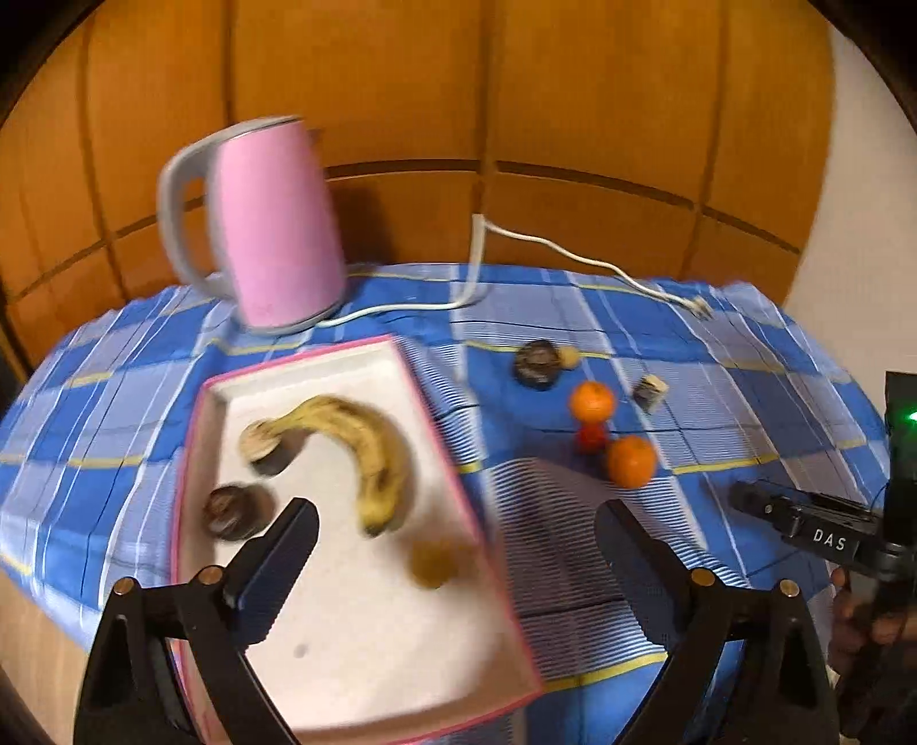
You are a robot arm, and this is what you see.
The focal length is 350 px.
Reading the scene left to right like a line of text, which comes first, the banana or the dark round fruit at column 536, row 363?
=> The banana
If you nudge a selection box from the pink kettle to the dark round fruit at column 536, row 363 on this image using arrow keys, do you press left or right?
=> Right
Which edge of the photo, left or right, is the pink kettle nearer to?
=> Left
